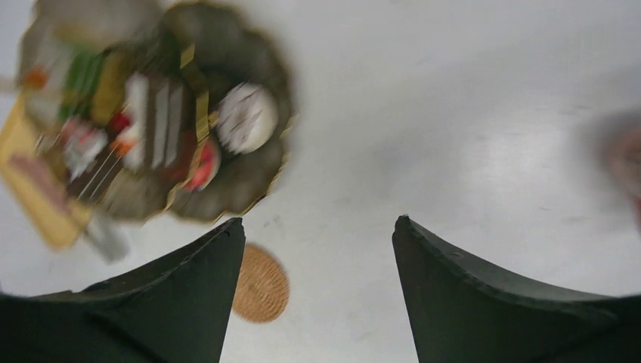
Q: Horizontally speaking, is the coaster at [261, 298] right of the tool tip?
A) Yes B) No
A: B
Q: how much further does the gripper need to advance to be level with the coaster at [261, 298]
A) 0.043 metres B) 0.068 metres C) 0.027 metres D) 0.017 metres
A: B
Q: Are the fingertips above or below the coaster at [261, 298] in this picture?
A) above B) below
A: A
